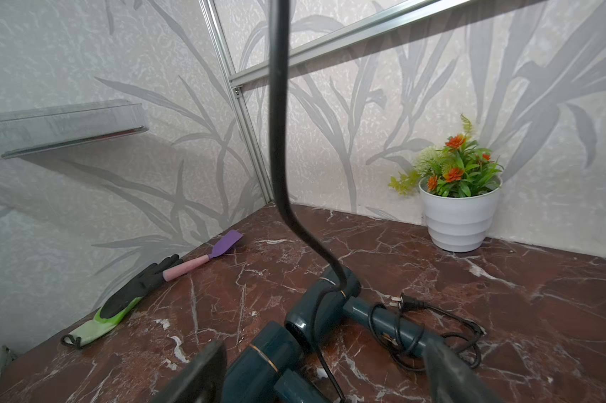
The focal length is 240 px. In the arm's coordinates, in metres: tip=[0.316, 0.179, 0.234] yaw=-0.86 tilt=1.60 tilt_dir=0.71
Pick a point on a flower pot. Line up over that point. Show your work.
Flower pot: pixel (459, 217)
Going straight down, the gripper lands: below the image
Offset right in the image ≈ 0.205 m
Offset up in the image ≈ 0.301 m
Image right, in the arm's axes = (cos(yaw), sin(yaw)) = (cos(-0.86), sin(-0.86)) = (0.652, -0.758)
Image up, in the arm's axes = (-sin(yaw), cos(yaw)) = (0.758, 0.652)
Move = offset right * image right + offset up * image up = 0.205 * (0.652, -0.758) + 0.301 * (0.758, 0.652) = (0.362, 0.041) m
New position = tip + move = (0.316, 0.179) + (0.362, 0.041) = (0.678, 0.220) m
Length of the move = sqrt(0.362^2 + 0.041^2) = 0.364 m
Lined up already (within 0.02 m)? 0.364 >= 0.02, so no
